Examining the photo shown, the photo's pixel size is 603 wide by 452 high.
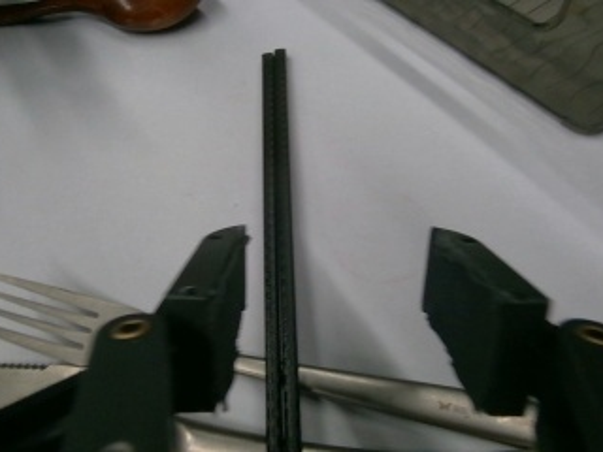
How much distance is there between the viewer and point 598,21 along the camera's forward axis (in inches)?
5.48

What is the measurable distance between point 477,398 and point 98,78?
0.769 feet

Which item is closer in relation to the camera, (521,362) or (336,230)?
(521,362)

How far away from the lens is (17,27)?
256mm

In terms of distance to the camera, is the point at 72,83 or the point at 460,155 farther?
the point at 72,83

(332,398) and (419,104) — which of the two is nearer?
(332,398)

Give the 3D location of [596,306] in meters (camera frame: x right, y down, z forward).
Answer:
(0.096, 0.026, 0.135)

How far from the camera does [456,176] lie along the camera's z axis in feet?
0.543

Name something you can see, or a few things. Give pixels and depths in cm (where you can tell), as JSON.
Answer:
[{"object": "chopsticks", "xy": [279, 189], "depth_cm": 16.8}, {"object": "spoon", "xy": [149, 12]}, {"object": "fork", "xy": [38, 304], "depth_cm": 15.7}]

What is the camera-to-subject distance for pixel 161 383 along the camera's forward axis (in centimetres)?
5.5

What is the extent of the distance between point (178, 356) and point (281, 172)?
11.2 centimetres

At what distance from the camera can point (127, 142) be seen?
7.71 inches

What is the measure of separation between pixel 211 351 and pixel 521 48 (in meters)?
0.173

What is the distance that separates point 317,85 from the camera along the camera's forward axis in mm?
200

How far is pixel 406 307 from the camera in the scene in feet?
0.463

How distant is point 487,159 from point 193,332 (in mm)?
144

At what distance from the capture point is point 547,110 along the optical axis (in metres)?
0.176

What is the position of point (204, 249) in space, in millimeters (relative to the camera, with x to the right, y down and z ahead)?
(-21, 5, 88)
